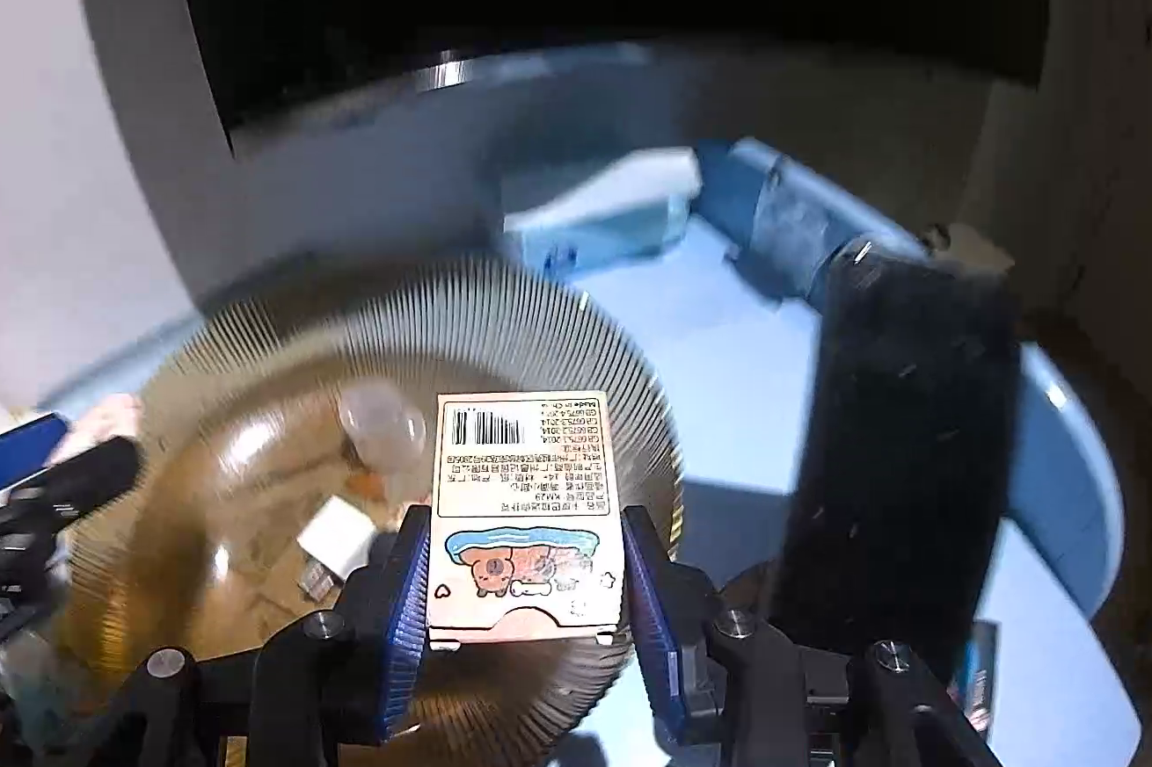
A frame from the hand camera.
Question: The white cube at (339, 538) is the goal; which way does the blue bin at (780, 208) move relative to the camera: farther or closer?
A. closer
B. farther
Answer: A

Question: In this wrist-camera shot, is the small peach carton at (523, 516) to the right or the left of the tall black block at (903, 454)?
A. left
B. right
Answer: A

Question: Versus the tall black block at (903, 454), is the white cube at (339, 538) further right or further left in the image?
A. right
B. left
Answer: B

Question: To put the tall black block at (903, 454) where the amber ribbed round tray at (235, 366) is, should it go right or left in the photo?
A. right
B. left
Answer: B

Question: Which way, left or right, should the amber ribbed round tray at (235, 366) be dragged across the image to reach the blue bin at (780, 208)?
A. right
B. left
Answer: A

